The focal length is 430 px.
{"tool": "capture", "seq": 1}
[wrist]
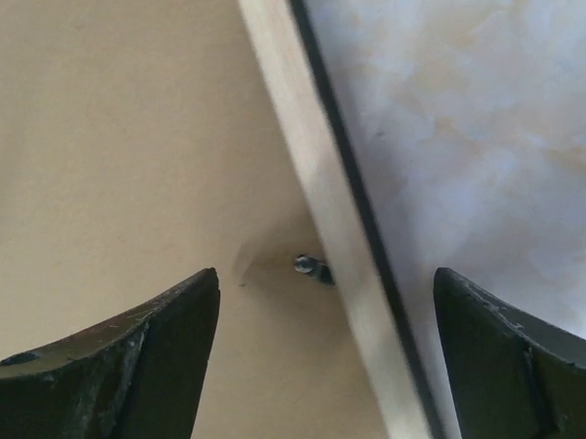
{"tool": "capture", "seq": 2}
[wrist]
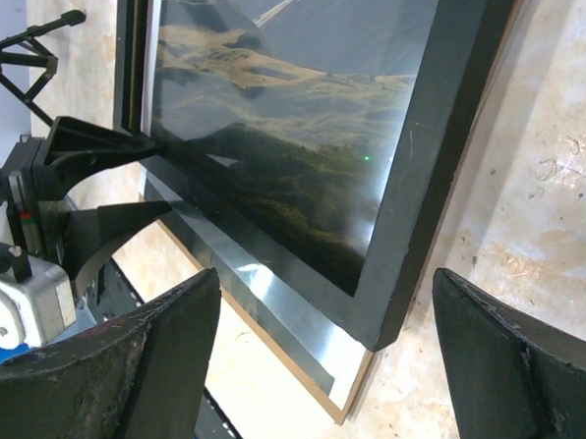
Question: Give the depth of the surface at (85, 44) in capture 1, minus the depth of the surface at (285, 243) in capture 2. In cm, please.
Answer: -9.6 cm.

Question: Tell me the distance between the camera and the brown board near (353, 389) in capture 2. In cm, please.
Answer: 25.6 cm.

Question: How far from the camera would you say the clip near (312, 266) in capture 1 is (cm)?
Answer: 15.9 cm.

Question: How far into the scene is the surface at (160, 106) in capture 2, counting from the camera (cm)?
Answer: 38.8 cm.

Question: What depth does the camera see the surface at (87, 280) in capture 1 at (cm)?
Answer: 20.4 cm.

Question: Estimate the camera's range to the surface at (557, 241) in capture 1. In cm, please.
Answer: 12.8 cm.

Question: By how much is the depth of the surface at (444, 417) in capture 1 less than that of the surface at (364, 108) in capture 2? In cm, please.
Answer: 6.5 cm.

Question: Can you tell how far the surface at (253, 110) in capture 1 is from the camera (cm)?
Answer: 15.6 cm.

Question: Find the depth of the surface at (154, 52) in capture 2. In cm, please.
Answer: 38.1 cm.

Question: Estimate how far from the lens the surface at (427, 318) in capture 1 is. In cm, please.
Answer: 15.0 cm.

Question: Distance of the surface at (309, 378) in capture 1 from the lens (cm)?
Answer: 17.4 cm.

